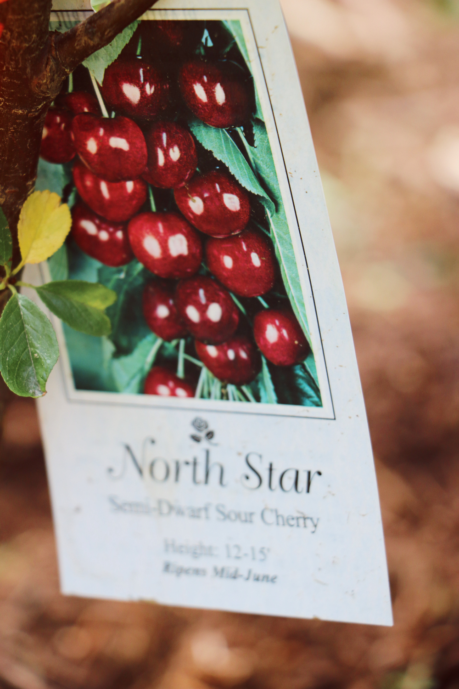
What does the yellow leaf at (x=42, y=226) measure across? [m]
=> 0.010
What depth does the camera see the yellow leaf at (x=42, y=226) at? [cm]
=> 13.0
